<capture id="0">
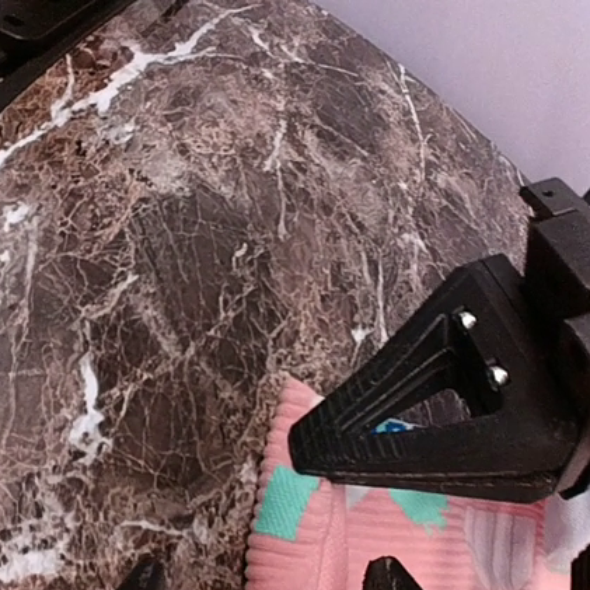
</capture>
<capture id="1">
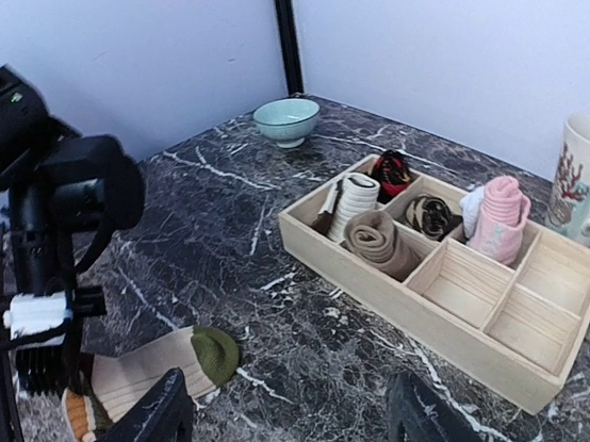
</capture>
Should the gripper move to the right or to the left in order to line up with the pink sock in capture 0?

right

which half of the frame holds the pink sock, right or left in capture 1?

right

